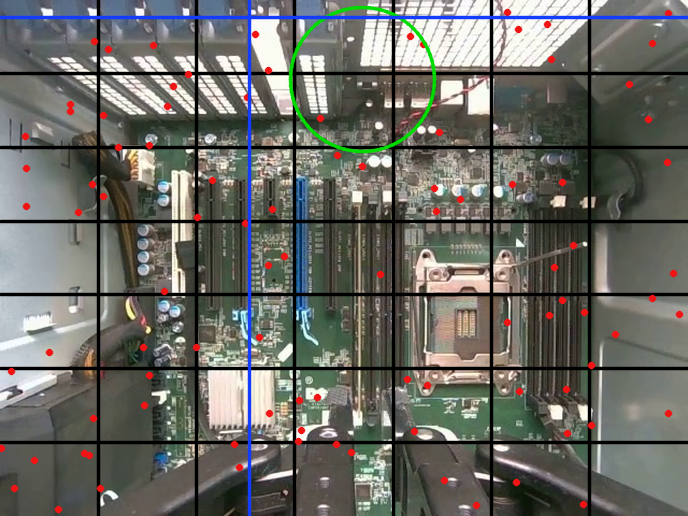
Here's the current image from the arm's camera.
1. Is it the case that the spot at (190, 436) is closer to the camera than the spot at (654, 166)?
No
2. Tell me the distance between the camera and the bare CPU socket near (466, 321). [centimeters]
29.6 centimeters
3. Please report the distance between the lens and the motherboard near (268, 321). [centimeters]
29.6 centimeters
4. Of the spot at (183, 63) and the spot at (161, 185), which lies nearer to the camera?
The spot at (183, 63)
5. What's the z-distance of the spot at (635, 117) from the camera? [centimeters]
25.6 centimeters
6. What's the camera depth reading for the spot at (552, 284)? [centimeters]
29.8 centimeters
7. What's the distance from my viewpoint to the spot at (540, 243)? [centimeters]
29.6 centimeters
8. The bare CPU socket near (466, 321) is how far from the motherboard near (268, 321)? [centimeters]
13.8 centimeters
